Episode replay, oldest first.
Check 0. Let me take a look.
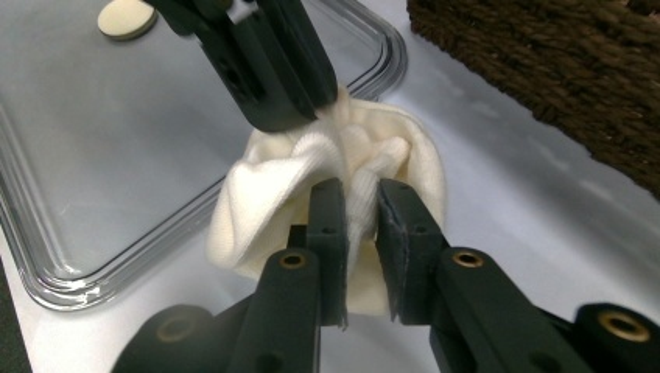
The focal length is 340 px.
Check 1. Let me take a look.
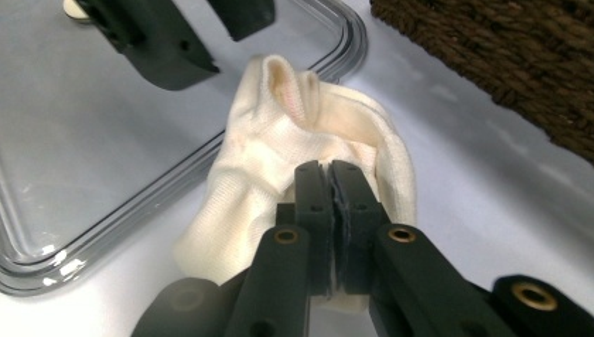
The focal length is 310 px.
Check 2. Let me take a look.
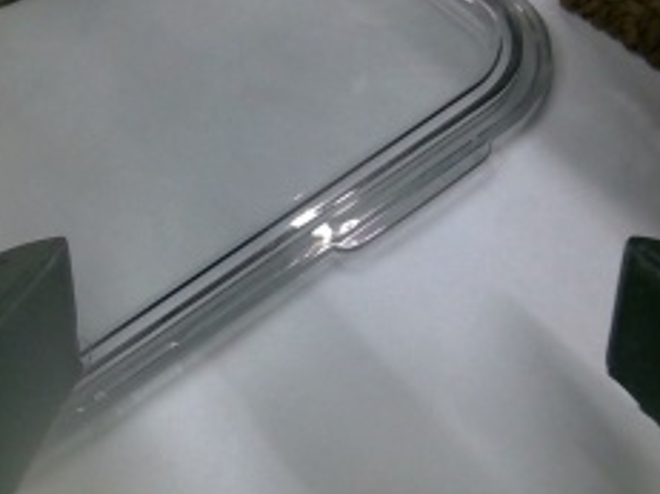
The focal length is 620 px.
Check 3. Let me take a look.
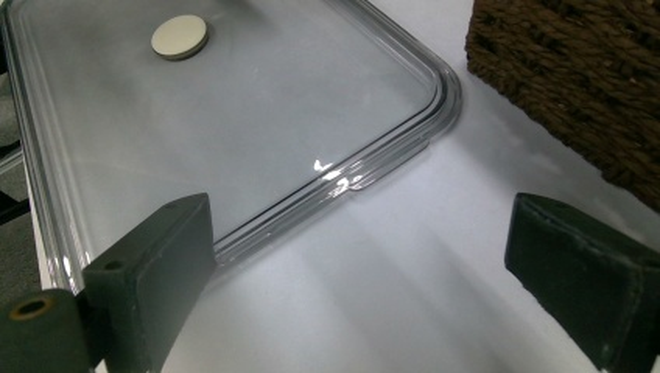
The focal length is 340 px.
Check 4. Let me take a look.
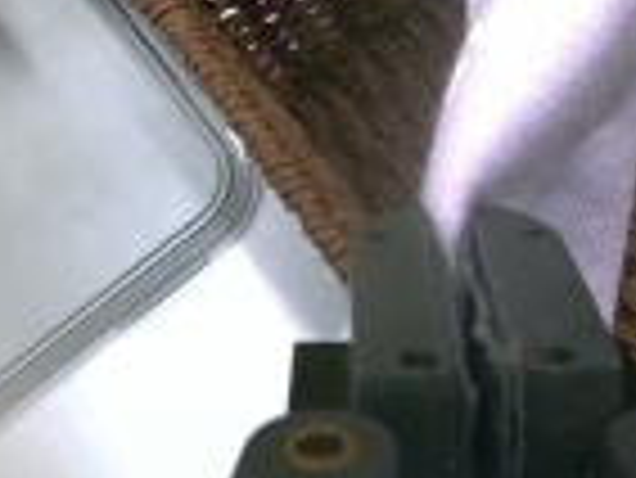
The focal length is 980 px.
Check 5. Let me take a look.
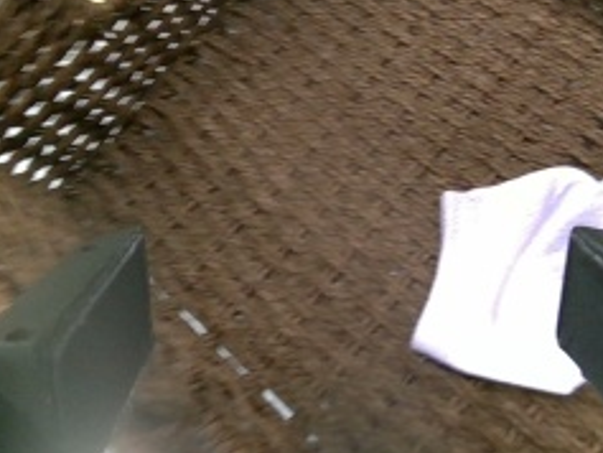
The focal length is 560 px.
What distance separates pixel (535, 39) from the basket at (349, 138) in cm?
Straight line: 10.1 centimeters.

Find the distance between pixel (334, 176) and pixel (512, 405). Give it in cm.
~12.4 centimeters

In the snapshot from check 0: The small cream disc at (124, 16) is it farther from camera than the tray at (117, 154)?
yes

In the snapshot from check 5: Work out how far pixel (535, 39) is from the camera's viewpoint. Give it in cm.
Approximately 26.3 centimeters.

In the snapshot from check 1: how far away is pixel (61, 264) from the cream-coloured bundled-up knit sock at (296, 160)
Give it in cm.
My estimate is 10.8 centimeters.

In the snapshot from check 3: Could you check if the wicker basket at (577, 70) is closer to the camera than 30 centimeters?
yes

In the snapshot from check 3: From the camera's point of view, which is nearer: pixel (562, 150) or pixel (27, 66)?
Pixel (562, 150) is nearer.

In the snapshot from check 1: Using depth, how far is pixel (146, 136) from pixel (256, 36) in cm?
It's about 7.8 centimeters.

